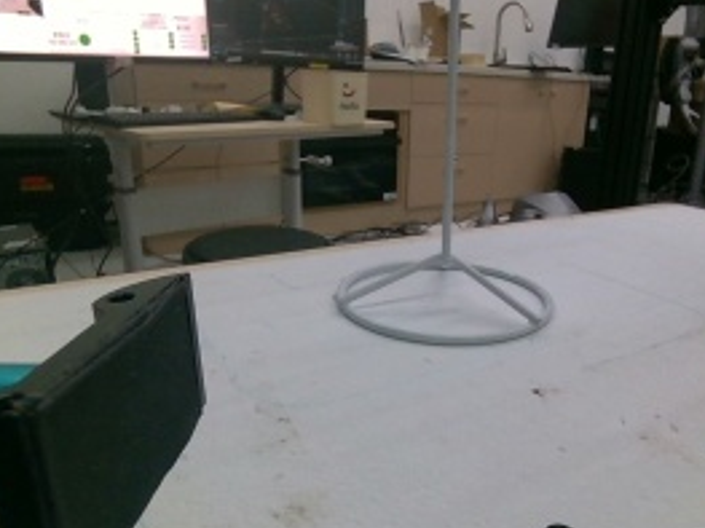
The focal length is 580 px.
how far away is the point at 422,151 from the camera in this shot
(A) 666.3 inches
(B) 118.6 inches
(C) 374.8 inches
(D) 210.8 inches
(B)
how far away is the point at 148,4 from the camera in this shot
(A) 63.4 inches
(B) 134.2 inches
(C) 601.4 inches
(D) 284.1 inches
(A)
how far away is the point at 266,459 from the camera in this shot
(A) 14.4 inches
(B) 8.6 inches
(B)
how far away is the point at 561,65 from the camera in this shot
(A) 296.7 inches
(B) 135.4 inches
(B)
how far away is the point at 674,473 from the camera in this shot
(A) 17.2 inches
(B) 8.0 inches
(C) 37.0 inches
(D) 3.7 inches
(B)
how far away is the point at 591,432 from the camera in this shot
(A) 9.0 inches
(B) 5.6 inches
(A)
